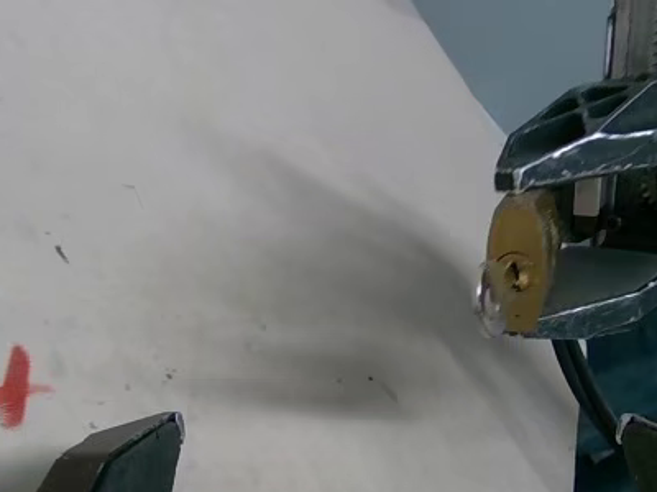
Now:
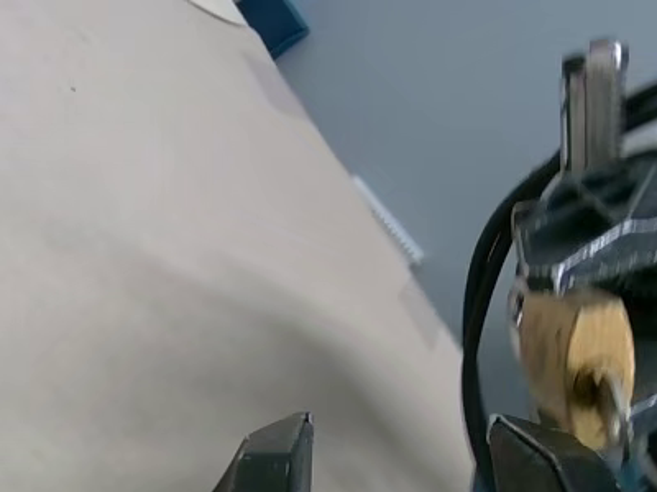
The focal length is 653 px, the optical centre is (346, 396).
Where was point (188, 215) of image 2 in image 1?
[311, 105]
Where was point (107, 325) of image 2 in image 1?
[245, 191]
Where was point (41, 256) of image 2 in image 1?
[188, 127]
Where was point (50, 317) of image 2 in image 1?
[198, 178]
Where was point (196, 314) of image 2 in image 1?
[322, 192]
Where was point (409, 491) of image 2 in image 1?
[524, 380]
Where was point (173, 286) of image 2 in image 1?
[300, 166]
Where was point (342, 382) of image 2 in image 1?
[458, 273]
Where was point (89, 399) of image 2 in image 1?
[234, 249]
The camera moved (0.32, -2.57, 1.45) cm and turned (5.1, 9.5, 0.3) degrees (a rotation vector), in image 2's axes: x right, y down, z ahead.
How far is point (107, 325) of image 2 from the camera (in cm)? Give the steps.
In image 1: (245, 191)
Lens distortion: small
With the camera's turn undone = (245, 191) rotated by (-5.1, -9.5, -0.3) degrees = (133, 247)
Shift in y = 247 − 325 = -78 px
Pixels from centre = 247 − 396 = -149 px
Depth = (focal length × move down − pixels from centre × move ahead) ÷ shift = (653 × (-2.57) − (-149) × 1.45) ÷ (-78) = (-1678.21 − (-216.05)) ÷ (-78) = -1462.16 ÷ (-78) = 18.7 cm
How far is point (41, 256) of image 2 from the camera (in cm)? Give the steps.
In image 1: (188, 127)
Lens distortion: small
With the camera's turn undone = (188, 127) rotated by (-5.1, -9.5, -0.3) degrees = (73, 181)
Shift in y = 181 − 256 = -75 px
Pixels from centre = 181 − 396 = -215 px
Depth = (focal length × move down − pixels from centre × move ahead) ÷ shift = (653 × (-2.57) − (-215) × 1.45) ÷ (-75) = (-1678.21 − (-311.75)) ÷ (-75) = -1366.46 ÷ (-75) = 18.2 cm
